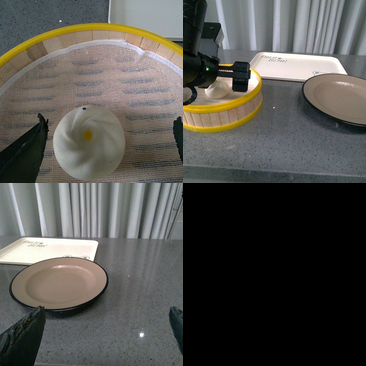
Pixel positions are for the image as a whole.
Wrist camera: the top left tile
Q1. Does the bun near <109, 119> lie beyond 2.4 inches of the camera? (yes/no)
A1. yes

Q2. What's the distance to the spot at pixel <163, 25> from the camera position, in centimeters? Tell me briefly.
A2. From where the picture was taken, the spot at pixel <163, 25> is about 24.0 centimeters away.

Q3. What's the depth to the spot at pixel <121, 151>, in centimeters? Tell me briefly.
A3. In this image, the depth of the spot at pixel <121, 151> is roughly 11.1 centimeters.

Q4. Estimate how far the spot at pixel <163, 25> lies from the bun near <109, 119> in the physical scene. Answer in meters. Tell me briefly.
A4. Between the bun near <109, 119> and the spot at pixel <163, 25>, the distance is 0.205 meters.

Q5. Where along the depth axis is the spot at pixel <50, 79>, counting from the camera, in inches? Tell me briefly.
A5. In camera coordinates, the spot at pixel <50, 79> has a depth of 6.3 inches.

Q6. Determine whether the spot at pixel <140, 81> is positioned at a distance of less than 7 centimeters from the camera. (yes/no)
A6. no

